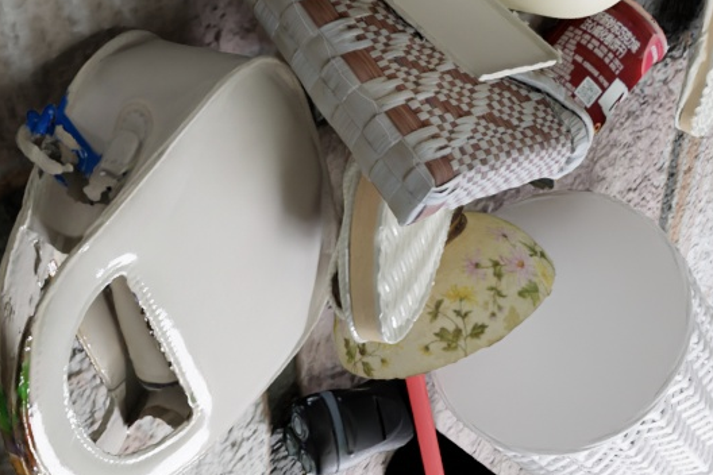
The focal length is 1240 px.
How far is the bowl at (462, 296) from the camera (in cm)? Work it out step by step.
Opposite edges: (359, 377), (525, 232)
Real size ≈ 13.1 cm
Size in pixels = √((525 - 359)² + (377 - 232)²) = 220 px
Depth = focal length × real size / size in pixels = 1240 × 13.1 / 220 = 73.8 cm
